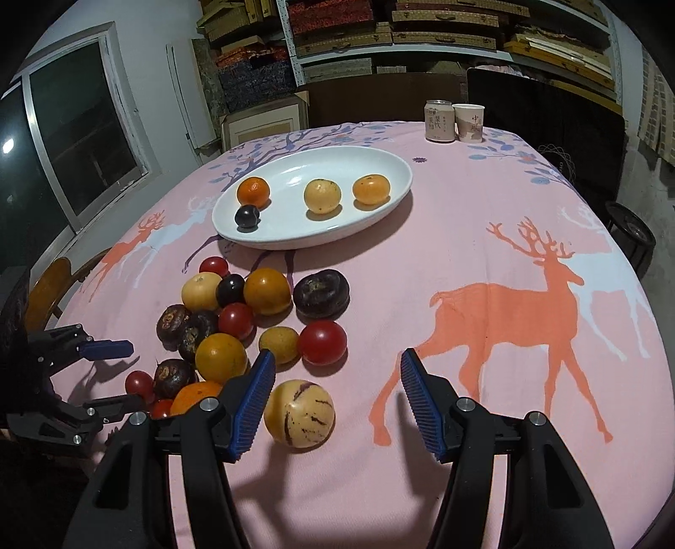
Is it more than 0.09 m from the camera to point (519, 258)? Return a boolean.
True
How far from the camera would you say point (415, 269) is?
About 21.8 cm
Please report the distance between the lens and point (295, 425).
About 12.0 cm
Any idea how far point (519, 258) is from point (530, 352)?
About 10.1 cm
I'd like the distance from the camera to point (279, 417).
About 12.2 cm
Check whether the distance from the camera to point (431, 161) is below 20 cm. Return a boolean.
False
